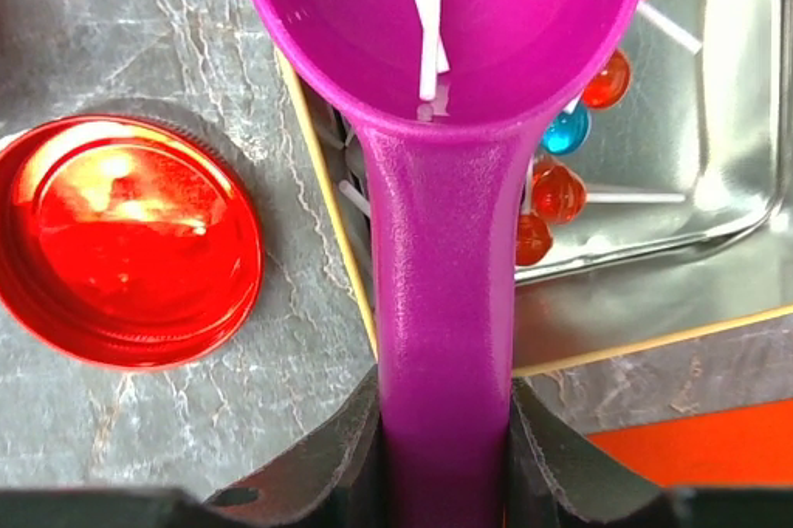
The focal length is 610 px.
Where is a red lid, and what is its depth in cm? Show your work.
Pixel: (118, 236)
Opposite edges: (63, 351), (172, 132)
Span in pixels = √((172 - 63)² + (351 - 132)²) = 245 px
Physical span ≈ 6.4 cm
Distance from the camera = focal length × physical span / span in pixels = 610 × 6.4 / 245 = 15.9 cm
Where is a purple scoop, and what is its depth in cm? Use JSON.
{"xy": [538, 8], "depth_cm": 10.2}
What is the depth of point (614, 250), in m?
0.180
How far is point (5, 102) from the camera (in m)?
0.140
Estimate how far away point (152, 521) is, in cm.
3.4
